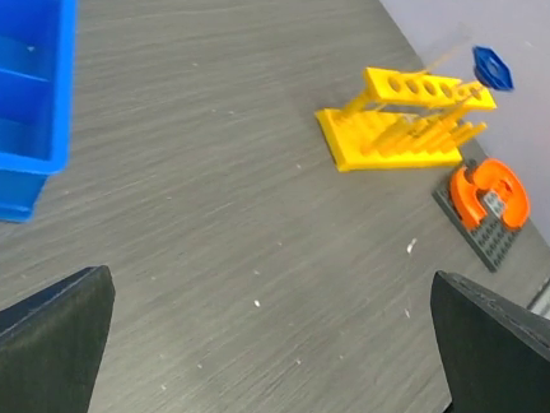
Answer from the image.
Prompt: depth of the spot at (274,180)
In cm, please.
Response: That's 56.7 centimetres.

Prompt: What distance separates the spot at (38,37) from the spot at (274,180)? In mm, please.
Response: I get 252 millimetres.

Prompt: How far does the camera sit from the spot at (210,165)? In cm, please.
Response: I'd say 53.0 centimetres.

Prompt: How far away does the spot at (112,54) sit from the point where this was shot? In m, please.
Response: Looks like 0.525 metres.

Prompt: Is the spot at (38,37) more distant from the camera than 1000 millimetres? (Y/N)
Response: N

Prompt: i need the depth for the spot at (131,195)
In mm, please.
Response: It's about 467 millimetres away.

